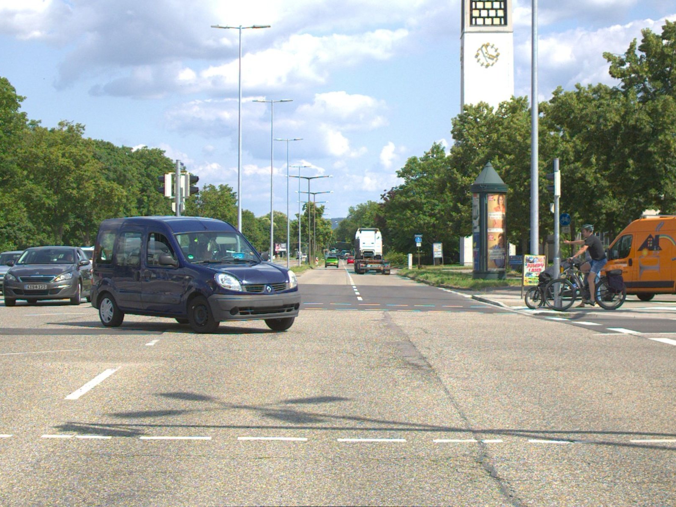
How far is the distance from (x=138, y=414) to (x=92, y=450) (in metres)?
1.97

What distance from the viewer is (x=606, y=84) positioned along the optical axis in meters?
66.2

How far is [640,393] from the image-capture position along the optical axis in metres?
13.5

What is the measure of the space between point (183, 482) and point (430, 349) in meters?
10.2

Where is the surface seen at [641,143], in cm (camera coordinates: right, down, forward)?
(1163, -419, 5555)

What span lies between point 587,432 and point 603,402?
190cm

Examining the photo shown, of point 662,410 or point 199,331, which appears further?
point 199,331

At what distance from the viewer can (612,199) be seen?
202 ft

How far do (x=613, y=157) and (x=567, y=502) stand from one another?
4758 cm

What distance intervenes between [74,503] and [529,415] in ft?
16.3

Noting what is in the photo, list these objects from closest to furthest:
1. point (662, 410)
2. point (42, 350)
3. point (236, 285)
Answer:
point (662, 410), point (42, 350), point (236, 285)

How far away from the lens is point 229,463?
947cm

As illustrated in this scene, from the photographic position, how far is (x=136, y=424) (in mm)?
11259

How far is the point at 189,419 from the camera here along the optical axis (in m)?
11.5

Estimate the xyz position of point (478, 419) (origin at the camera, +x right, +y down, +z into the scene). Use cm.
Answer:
(114, 133, 1176)

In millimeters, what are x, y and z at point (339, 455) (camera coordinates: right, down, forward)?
(13, 1362, 9856)

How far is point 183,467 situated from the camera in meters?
9.26

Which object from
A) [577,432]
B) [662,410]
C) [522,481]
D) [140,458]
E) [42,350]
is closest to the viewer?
[522,481]

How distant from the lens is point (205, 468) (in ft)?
30.4

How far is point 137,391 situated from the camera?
1334cm

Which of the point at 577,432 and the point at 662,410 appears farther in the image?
the point at 662,410

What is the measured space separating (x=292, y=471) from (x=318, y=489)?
2.02ft

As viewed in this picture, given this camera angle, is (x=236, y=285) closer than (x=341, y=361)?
No
